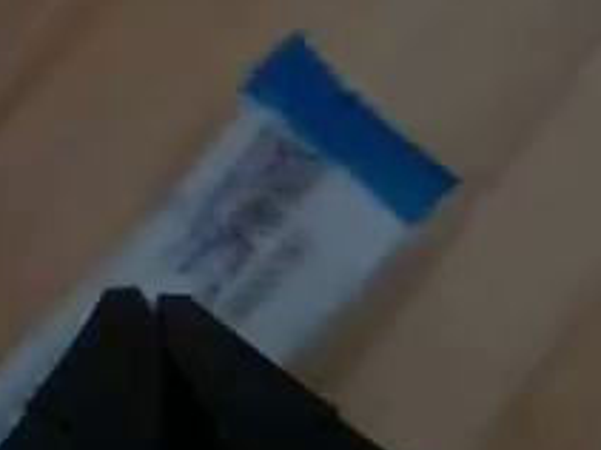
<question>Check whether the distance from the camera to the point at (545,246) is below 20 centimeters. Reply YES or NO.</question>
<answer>YES</answer>
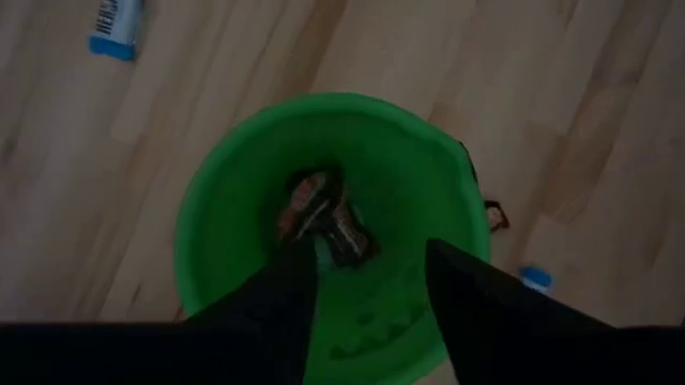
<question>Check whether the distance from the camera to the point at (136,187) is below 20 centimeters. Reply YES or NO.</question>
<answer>NO</answer>
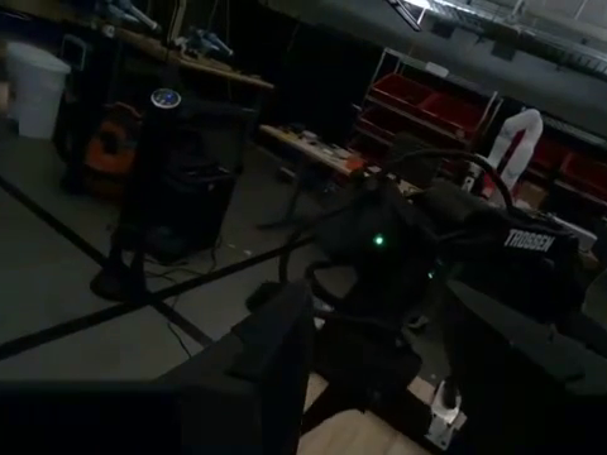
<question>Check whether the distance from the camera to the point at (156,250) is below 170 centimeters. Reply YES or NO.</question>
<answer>NO</answer>
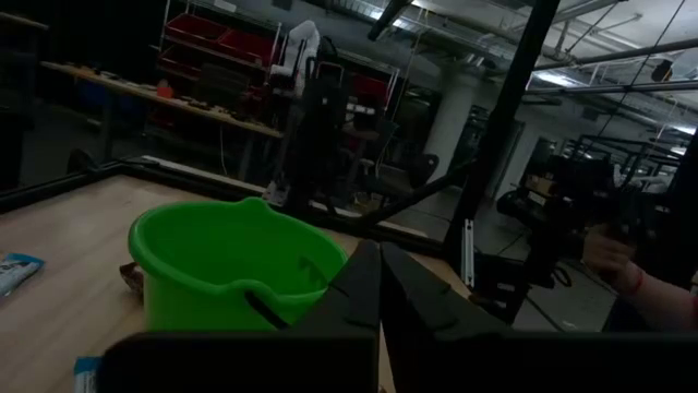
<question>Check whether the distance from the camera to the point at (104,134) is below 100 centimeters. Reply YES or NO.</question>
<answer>NO</answer>
